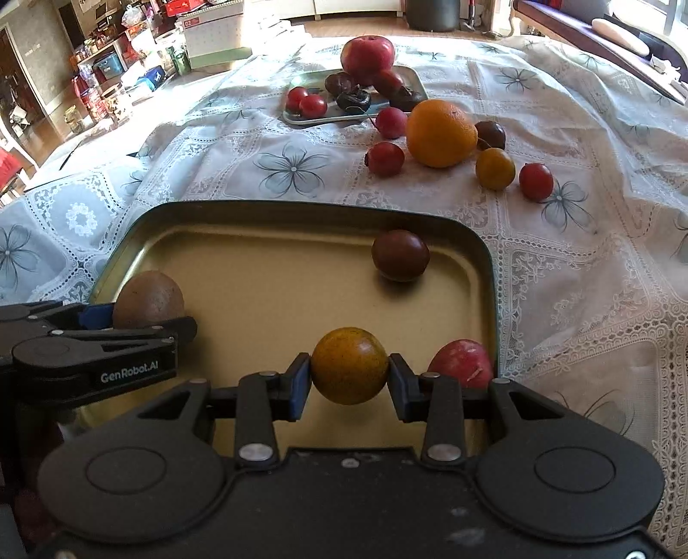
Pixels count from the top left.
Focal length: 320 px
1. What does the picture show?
A robot gripper holds a small round yellow-orange item over a gold-colored tray, with more produce on a patterned tablecloth behind it.
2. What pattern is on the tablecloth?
Flowers and lace-like designs
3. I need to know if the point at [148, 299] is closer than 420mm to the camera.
yes
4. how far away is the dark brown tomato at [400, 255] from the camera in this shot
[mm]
212mm
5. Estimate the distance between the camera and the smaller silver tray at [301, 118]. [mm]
354mm
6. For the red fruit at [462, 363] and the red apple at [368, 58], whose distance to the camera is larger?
the red apple
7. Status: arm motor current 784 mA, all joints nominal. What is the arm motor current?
784 mA
